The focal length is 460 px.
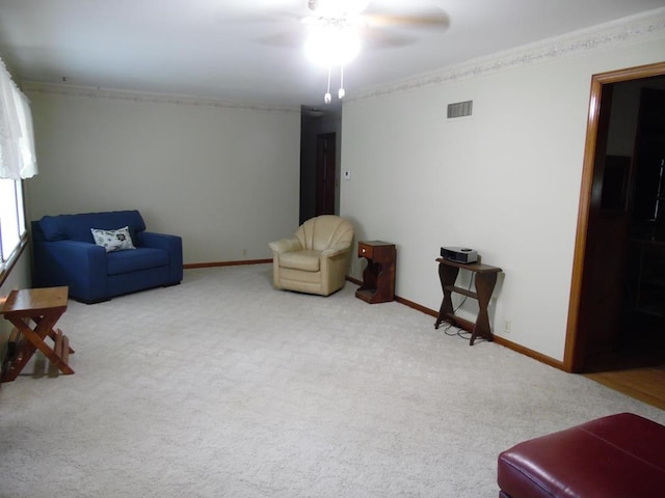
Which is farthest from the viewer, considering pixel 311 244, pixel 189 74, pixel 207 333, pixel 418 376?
pixel 311 244

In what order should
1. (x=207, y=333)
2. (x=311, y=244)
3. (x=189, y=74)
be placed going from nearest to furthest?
1. (x=207, y=333)
2. (x=189, y=74)
3. (x=311, y=244)

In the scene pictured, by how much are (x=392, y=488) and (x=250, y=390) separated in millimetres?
1198

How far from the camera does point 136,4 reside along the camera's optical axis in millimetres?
2662

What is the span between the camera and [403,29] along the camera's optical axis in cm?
306

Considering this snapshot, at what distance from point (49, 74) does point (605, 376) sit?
591cm

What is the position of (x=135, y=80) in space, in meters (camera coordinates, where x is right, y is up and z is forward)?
(-2.19, 1.88, 5.09)

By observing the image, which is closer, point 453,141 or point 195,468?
point 195,468

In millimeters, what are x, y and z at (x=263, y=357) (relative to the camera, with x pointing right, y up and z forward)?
(-520, -817, 3438)

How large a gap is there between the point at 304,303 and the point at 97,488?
3.03m

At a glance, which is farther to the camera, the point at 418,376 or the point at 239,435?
the point at 418,376

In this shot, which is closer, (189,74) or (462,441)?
(462,441)

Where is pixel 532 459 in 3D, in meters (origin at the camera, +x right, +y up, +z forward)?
(0.69, -0.73, 1.58)

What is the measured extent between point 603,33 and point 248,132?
4747mm

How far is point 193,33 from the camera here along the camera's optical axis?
3221 mm

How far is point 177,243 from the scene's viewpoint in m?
5.49

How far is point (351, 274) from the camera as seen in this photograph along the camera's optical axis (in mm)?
6020

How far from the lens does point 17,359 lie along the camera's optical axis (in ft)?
10.1

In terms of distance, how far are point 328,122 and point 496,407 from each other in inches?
249

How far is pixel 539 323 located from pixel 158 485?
9.22 ft

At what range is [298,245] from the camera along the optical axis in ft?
18.6

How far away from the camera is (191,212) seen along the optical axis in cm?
643

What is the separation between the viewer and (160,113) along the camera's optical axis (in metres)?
6.02
